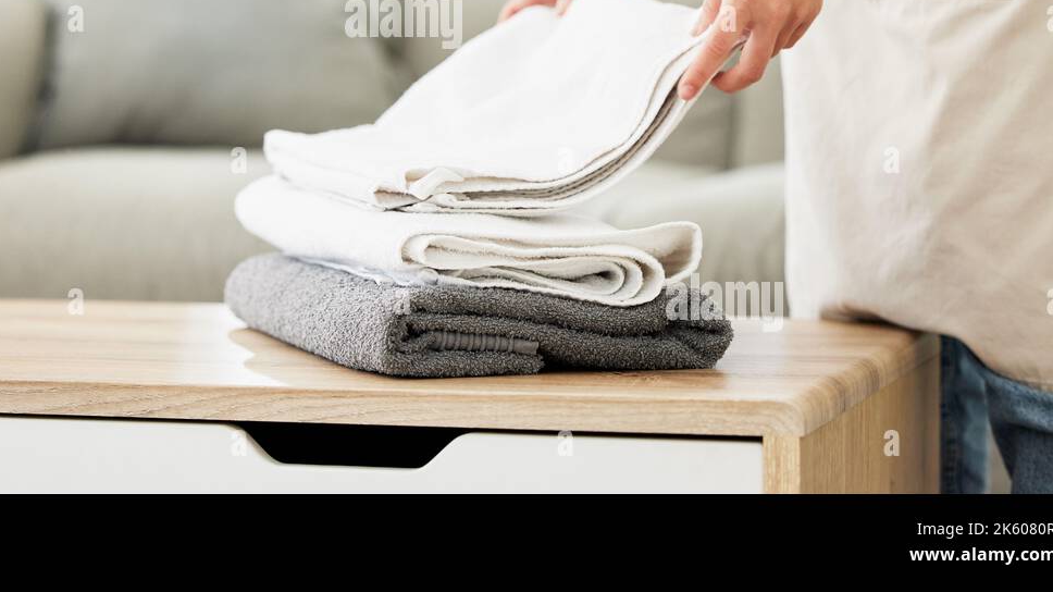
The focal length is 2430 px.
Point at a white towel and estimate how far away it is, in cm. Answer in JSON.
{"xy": [474, 244], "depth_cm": 146.2}
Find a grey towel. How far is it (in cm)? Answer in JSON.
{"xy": [465, 322], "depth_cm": 144.8}
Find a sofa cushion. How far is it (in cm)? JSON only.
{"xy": [101, 221], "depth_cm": 224.6}
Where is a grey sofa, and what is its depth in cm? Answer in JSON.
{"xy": [119, 219], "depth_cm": 224.4}
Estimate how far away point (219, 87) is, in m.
2.518
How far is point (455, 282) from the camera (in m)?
1.459
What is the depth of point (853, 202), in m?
1.600
